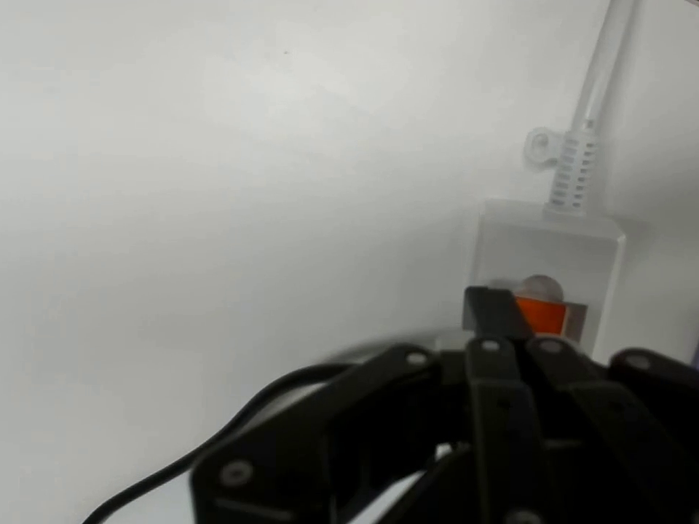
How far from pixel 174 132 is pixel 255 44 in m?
0.052

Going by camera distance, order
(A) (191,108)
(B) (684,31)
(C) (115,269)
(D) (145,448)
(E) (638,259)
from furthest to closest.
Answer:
(D) (145,448) → (C) (115,269) → (A) (191,108) → (E) (638,259) → (B) (684,31)

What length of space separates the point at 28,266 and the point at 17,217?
24mm

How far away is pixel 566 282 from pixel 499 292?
3.1cm

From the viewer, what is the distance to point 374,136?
21.7cm

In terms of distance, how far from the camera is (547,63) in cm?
19.4

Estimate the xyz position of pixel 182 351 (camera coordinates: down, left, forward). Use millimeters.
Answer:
(43, 79, 263)

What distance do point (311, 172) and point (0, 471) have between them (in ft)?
0.810

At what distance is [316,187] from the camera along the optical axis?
228 millimetres

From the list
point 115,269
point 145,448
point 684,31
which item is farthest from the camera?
point 145,448

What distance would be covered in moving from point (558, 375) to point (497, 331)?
0.025 m

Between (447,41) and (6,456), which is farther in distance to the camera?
(6,456)

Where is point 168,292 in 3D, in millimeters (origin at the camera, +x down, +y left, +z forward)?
(14, 84, 257)

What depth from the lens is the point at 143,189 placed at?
247 millimetres

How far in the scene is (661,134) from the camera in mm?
191

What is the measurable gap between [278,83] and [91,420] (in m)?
0.197

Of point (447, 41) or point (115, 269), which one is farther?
point (115, 269)

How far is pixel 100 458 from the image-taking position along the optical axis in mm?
291

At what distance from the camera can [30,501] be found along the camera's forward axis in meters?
0.311

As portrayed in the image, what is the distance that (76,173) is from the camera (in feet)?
0.831

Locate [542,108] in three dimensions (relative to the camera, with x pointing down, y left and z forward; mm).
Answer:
(-59, -73, 198)

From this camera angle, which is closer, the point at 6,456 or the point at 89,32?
the point at 89,32

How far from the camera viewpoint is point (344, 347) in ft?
0.796
